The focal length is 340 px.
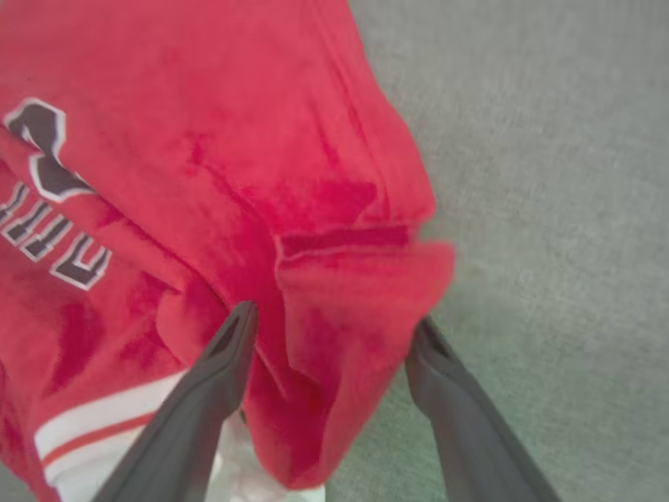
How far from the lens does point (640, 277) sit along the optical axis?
5.18 inches

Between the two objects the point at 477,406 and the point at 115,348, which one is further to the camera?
the point at 115,348

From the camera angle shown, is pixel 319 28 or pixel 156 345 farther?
pixel 319 28

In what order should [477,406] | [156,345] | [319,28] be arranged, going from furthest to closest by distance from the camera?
[319,28] → [156,345] → [477,406]

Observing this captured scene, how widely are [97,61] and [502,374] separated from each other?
233 millimetres

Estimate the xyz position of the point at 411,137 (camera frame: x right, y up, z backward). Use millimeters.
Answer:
(30, 45, -137)

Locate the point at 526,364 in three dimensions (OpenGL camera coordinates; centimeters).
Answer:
(7.1, -4.2, -13.0)

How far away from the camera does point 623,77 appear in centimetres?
14.8

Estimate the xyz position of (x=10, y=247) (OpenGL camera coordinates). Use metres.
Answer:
(-0.148, 0.002, -0.146)

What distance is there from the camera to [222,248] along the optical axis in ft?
0.416

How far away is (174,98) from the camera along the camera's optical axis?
0.156 m

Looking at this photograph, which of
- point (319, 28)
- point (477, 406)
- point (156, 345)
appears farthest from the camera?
point (319, 28)

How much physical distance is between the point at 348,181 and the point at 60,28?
186 millimetres

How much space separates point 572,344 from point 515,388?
0.026m

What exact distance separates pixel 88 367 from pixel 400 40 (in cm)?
18.9

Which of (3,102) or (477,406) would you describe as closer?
(477,406)

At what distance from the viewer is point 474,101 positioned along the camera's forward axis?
0.492ft

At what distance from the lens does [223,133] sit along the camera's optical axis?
0.150 m

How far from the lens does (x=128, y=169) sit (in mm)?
133

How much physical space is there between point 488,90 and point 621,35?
0.223ft

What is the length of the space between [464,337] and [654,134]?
115 millimetres

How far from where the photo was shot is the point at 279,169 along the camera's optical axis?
14.2 cm

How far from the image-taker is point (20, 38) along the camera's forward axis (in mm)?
176
